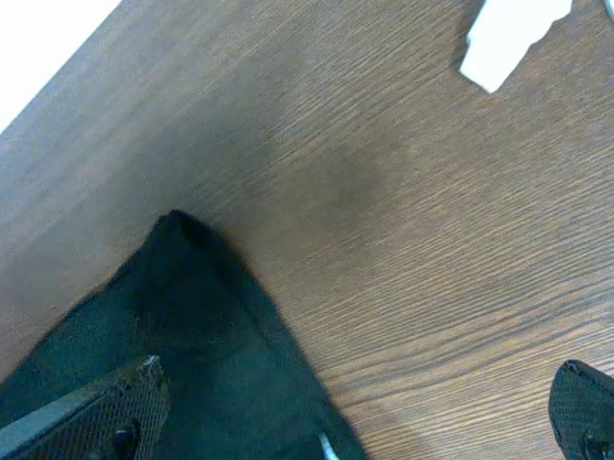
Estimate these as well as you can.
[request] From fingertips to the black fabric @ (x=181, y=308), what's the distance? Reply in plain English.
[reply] Measured at the fingertips, my distance to the black fabric @ (x=181, y=308) is 29.5 centimetres.
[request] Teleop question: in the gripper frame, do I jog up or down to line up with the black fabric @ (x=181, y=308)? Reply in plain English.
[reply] In the tool frame, the vertical direction toward the black fabric @ (x=181, y=308) is down.
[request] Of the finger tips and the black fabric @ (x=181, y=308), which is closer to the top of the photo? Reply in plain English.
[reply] The black fabric @ (x=181, y=308) is nearer the top of the photo than the finger tips.
